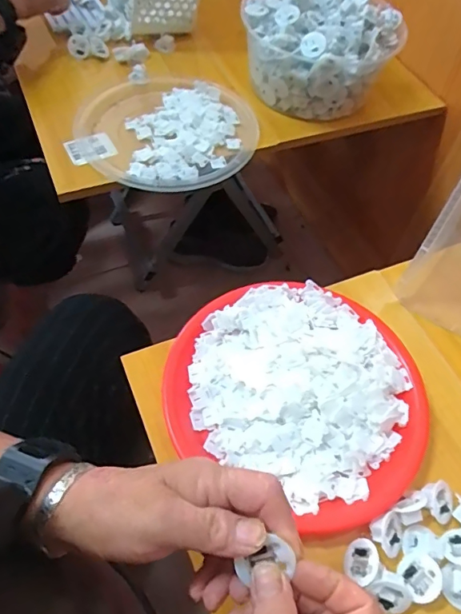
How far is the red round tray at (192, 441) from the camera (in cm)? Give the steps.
Edges: (163, 409), (428, 409)
Real size ≈ 24.0 cm
Size in the image = 428 − 163 = 265 px
Focal length ≈ 470 px
Distance from the camera = focal length × real size ÷ size in the image = 470 × 24.0 ÷ 265 = 42.6 cm
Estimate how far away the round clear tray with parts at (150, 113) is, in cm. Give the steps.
Edges: (72, 133), (259, 133)
Real size ≈ 25.0 cm
Size in the image = 259 − 72 = 187 px
Distance from the camera = focal length × real size ÷ size in the image = 470 × 25.0 ÷ 187 = 62.8 cm
